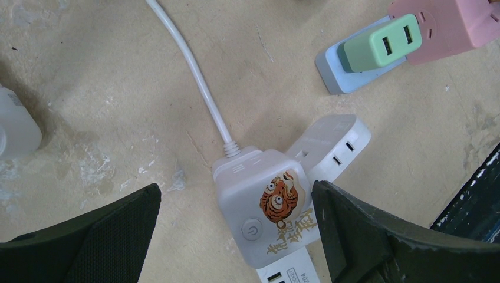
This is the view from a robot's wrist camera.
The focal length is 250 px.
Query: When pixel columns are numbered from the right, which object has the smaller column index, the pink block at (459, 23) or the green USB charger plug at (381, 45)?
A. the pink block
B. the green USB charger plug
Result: A
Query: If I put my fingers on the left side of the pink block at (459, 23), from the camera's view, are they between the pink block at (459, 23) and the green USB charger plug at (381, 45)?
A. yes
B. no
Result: A
